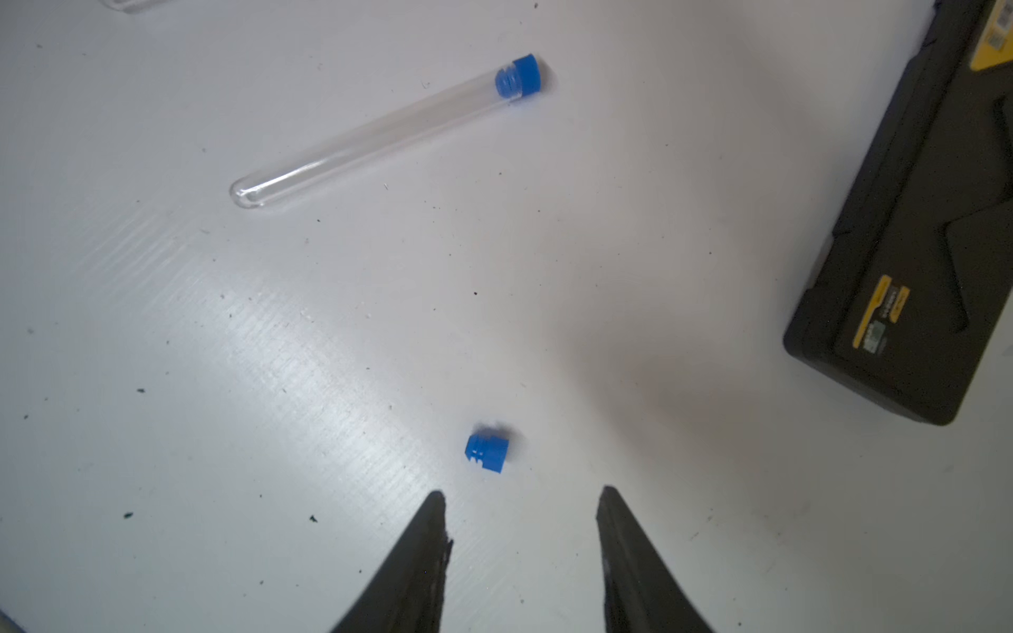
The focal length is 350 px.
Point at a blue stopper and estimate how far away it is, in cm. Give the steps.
Location: (487, 447)
Endpoints: (466, 445), (505, 457)
Span in the image = √((505 - 466)² + (457 - 445)²) = 41 px
True span ≈ 2.1 cm
Depth = focal length · true span / span in the image = 350 · 2.1 / 41 = 17.9 cm
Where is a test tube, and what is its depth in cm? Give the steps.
Location: (512, 82)
Endpoints: (232, 198), (539, 70)
Span in the image = √((539 - 232)² + (198 - 70)²) = 333 px
True span ≈ 16.8 cm
Depth = focal length · true span / span in the image = 350 · 16.8 / 333 = 17.7 cm
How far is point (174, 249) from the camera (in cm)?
17.6
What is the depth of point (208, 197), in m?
0.178
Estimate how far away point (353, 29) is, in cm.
18.4
